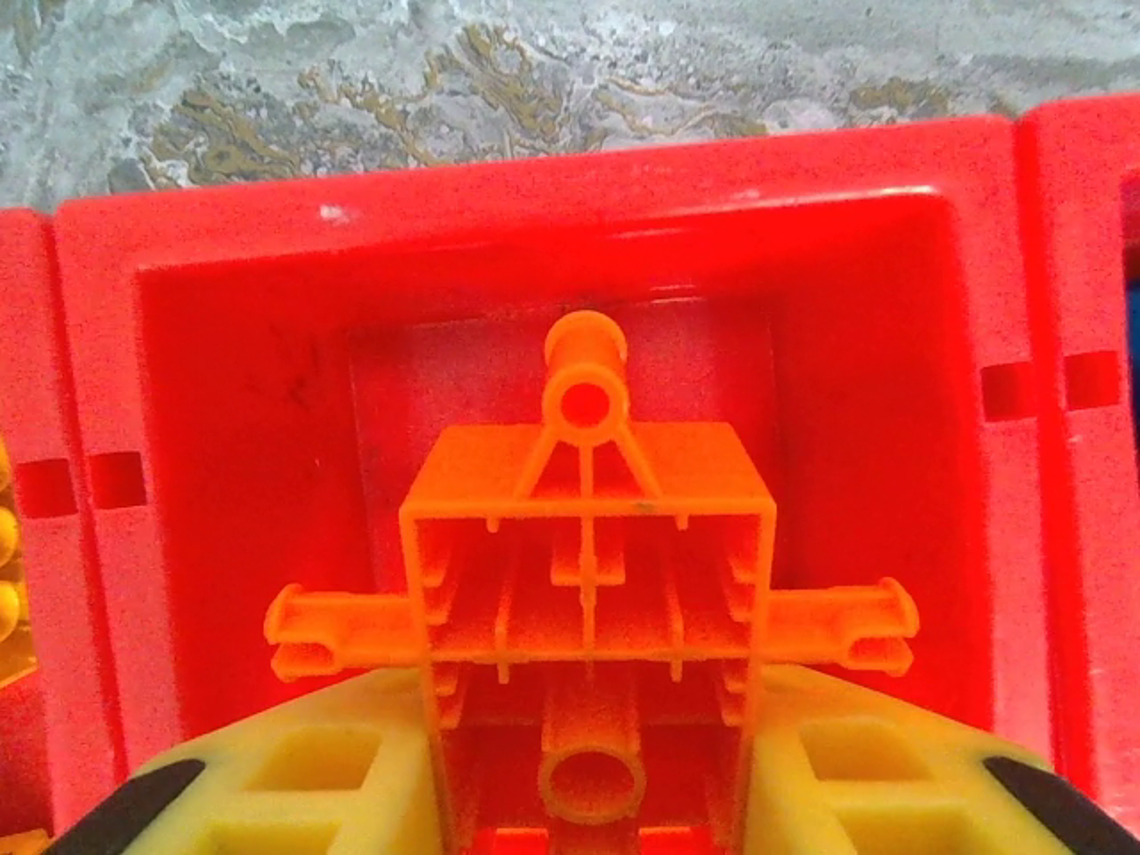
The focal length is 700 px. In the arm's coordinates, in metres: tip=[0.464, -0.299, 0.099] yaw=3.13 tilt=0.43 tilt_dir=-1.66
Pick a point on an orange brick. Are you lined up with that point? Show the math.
Orange brick: pixel (588, 570)
Going straight down, the gripper lands at: (588, 691)
Gap right in the picture ≈ -0.001 m
Gap up in the picture ≈ 0.021 m
Picture right, in the arm's axes = (cos(yaw), sin(yaw)) = (cos(3.13), sin(3.13)) = (-1.000, 0.012)
Picture up, in the arm's axes = (-sin(yaw), cos(yaw)) = (-0.012, -1.000)
Move = gap right × picture right + gap up × picture up = -0.001 × (-1.000, 0.012) + 0.021 × (-0.012, -1.000) = (0.001, -0.021) m
Goal = tip + move = (0.464, -0.299) + (0.001, -0.021) = (0.465, -0.320) m
Distance to move = √(0.001² + (-0.021)²) = 0.021 m
Lined up (within 0.02 m)? 0.021 ≥ 0.02, so no
